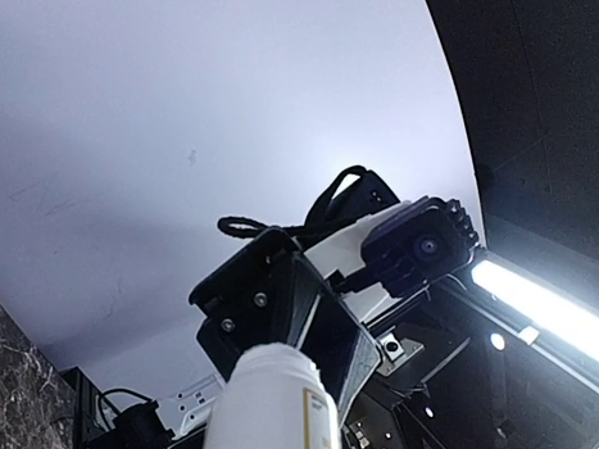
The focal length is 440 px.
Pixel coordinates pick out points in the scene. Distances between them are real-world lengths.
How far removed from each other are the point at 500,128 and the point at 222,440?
11.175ft

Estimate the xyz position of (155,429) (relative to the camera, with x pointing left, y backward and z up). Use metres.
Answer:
(0.194, -0.536, -0.281)

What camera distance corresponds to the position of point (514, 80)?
2880mm

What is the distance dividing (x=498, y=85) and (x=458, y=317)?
2.66m

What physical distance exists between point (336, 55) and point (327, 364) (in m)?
0.65

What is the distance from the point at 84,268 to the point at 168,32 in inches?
16.45

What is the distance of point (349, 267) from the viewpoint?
23.5cm

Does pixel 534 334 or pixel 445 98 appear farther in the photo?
pixel 445 98

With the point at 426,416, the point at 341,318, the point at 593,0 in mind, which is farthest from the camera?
the point at 426,416

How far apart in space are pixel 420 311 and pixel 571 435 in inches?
140.91

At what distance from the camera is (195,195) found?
0.73 m

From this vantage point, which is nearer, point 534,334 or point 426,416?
point 534,334

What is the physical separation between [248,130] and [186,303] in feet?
1.09

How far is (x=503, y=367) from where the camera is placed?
153.62 inches

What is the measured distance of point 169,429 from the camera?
53.9 cm

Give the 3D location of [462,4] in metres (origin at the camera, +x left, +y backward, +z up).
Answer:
(-1.197, -2.775, 1.584)

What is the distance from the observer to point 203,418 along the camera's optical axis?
0.55 metres

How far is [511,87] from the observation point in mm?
2917

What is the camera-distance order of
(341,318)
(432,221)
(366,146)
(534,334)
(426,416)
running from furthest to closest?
(426,416) > (366,146) > (534,334) > (341,318) > (432,221)

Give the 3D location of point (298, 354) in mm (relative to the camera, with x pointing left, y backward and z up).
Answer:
(0, -115, -35)

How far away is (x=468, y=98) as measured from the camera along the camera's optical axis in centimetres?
303.1

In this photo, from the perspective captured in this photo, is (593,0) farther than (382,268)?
Yes

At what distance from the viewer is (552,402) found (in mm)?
3410
